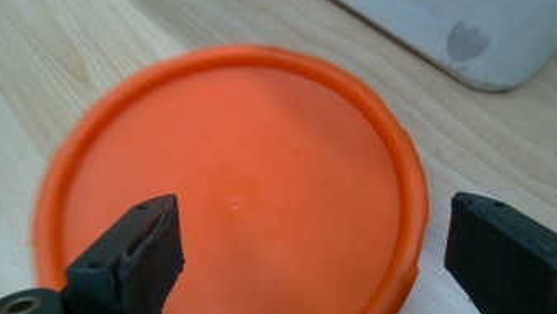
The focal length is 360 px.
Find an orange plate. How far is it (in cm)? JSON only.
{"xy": [243, 127], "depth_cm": 16.5}
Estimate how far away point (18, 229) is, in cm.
15.5
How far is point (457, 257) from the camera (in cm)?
8.8
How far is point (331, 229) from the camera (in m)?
0.14
